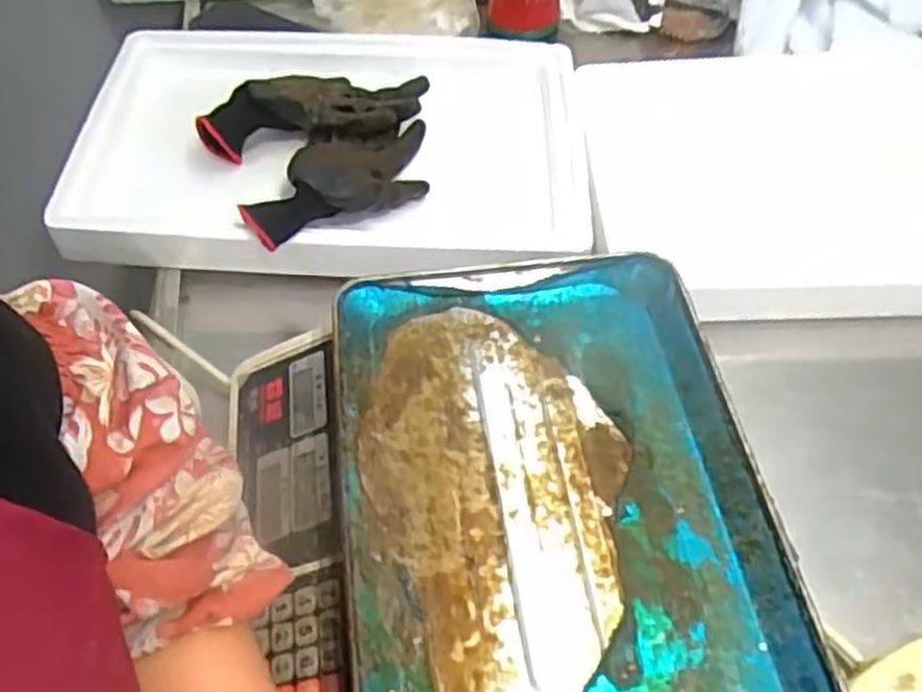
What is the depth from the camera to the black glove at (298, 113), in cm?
76.1
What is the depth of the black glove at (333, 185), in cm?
70.5
